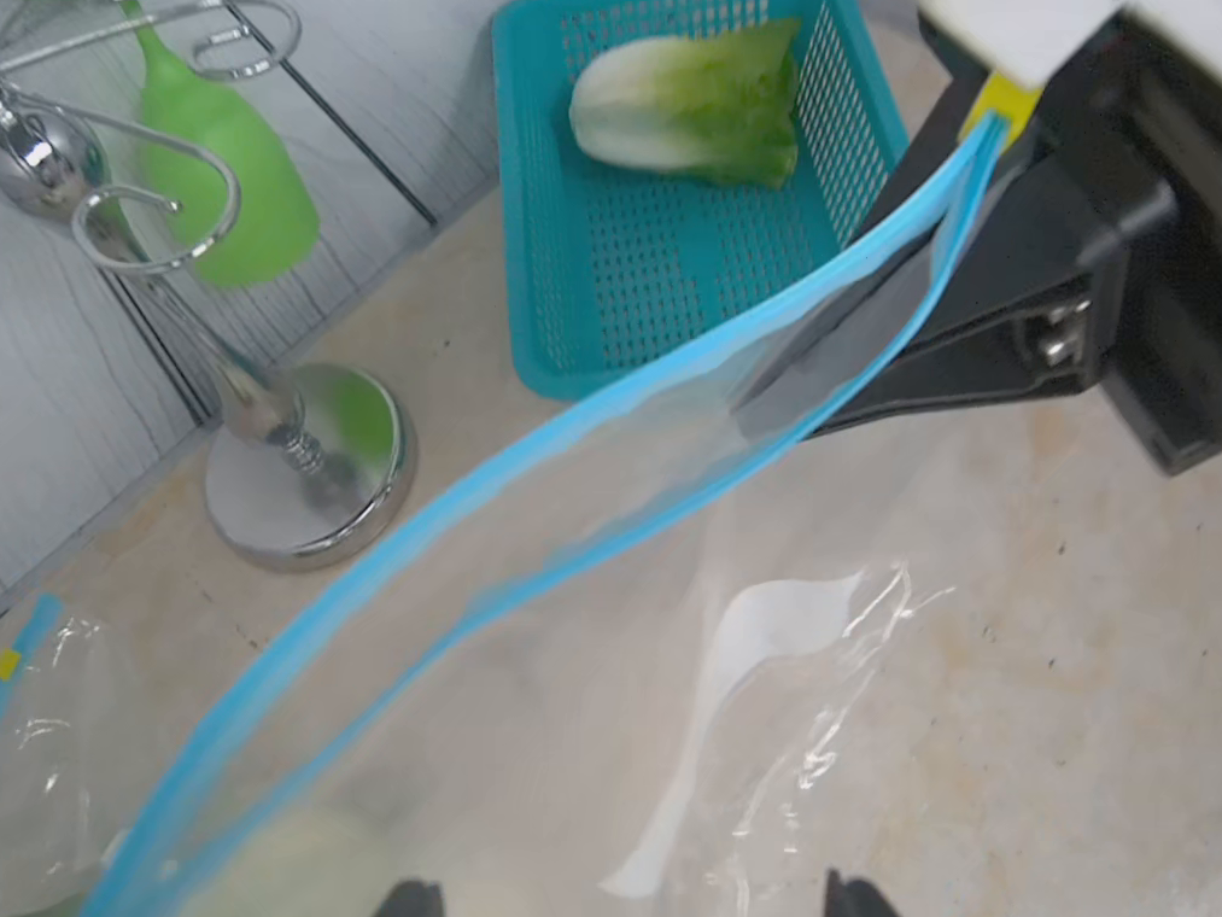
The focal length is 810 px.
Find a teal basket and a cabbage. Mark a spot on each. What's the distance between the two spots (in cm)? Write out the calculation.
Teal basket: pixel (641, 258), depth ≈ 60.2 cm
Cabbage: pixel (682, 107), depth ≈ 56.2 cm
Gap in the image plane ≈ 9.4 cm
Depth gap = 60.2 - 56.2 = 4.0 cm
Straight-line distance = sqrt(gap in the image plane^2 + depth gap^2) = sqrt(9.4^2 + 4.0^2) = 10.2 cm
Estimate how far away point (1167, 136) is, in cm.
13.6
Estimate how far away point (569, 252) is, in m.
0.612
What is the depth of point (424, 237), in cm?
65.4
